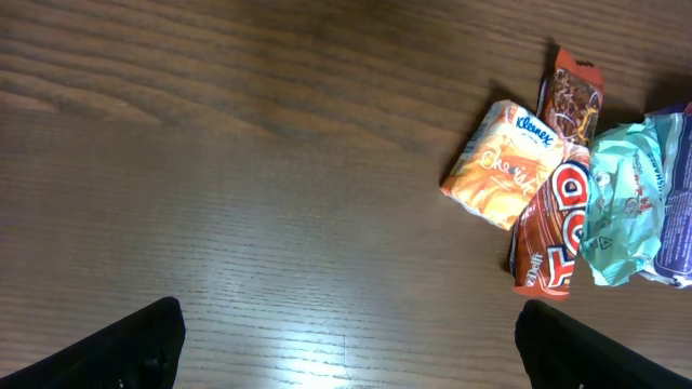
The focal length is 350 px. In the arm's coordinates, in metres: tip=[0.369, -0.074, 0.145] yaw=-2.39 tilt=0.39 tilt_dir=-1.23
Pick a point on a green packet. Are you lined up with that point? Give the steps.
Green packet: pixel (625, 209)
Spot straight below the gripper: (311, 220)
Gap right in the image ≈ 0.210 m
Gap up in the image ≈ 0.012 m
Image right, in the arm's axes = (cos(yaw), sin(yaw)) = (cos(-2.39), sin(-2.39)) = (-0.731, -0.683)
Image up, in the arm's axes = (-sin(yaw), cos(yaw)) = (0.683, -0.731)
Move = gap right · image right + gap up · image up = 0.210 · (-0.731, -0.683) + 0.012 · (0.683, -0.731) = (-0.145, -0.152) m
Goal = tip + move = (0.369, -0.074) + (-0.145, -0.152) = (0.224, -0.226) m
Length of the move = √((-0.145)² + (-0.152)²) = 0.210 m
Lined up (within 0.02 m)? 0.210 ≥ 0.02, so no
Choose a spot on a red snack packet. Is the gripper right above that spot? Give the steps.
Red snack packet: pixel (546, 231)
Spot straight below the gripper: (311, 220)
Gap right in the image ≈ 0.164 m
Gap up in the image ≈ -0.006 m
Image right, in the arm's axes = (cos(yaw), sin(yaw)) = (cos(-2.39), sin(-2.39)) = (-0.731, -0.683)
Image up, in the arm's axes = (-sin(yaw), cos(yaw)) = (0.683, -0.731)
Move = gap right · image right + gap up · image up = 0.164 · (-0.731, -0.683) + (-0.006) · (0.683, -0.731) = (-0.124, -0.108) m
Goal = tip + move = (0.369, -0.074) + (-0.124, -0.108) = (0.245, -0.182) m
Length of the move = √((-0.124)² + (-0.108)²) = 0.164 m
Lined up (within 0.02 m)? 0.164 ≥ 0.02, so no
